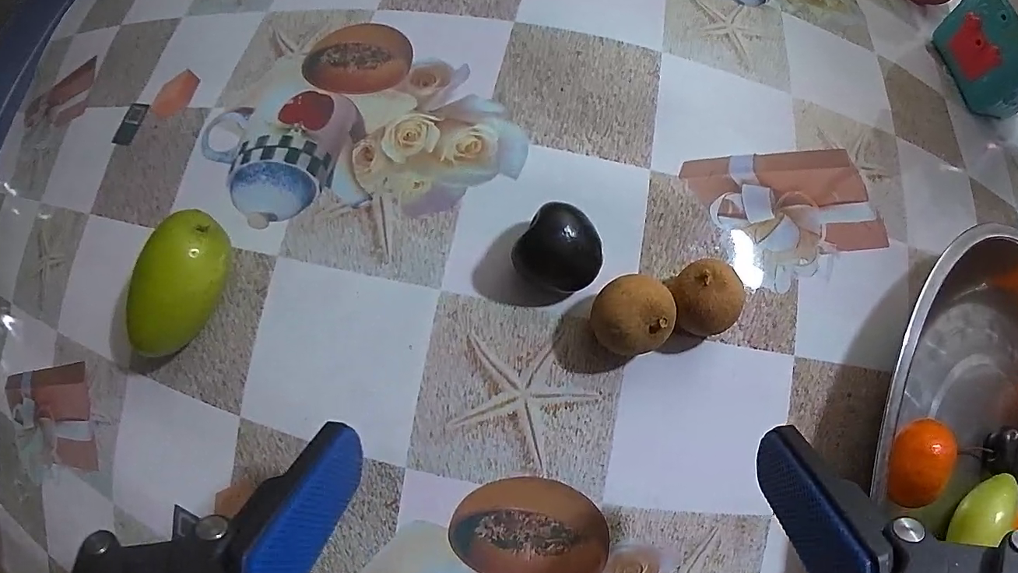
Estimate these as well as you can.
Query: Is a small leftward camera yaw a good way to centre the green fruit located at 176,283?
Result: Yes
Query: If a divider is placed between the green fruit located at 176,283 and the dark plum located at 557,248, on which side of it in the image does the green fruit located at 176,283 end up, right or left?
Result: Left
